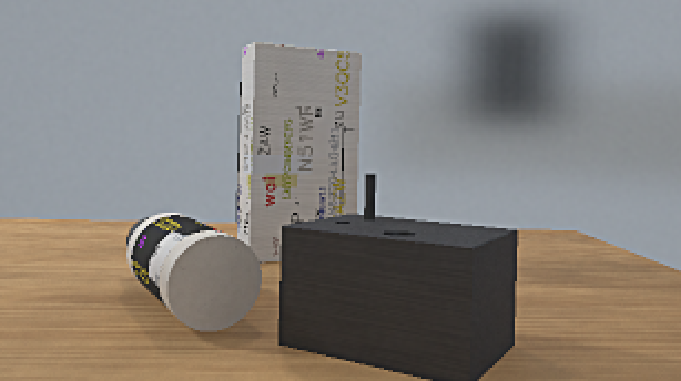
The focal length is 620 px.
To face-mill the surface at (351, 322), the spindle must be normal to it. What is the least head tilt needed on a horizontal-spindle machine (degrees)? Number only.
0
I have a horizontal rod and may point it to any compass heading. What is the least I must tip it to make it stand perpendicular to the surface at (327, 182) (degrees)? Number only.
0
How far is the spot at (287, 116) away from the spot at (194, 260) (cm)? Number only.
18.4
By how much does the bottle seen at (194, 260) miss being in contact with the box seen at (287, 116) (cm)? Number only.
5.3
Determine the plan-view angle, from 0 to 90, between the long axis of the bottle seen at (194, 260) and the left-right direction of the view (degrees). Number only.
61
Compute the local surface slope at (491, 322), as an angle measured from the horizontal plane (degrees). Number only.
90
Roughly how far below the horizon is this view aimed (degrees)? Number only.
5
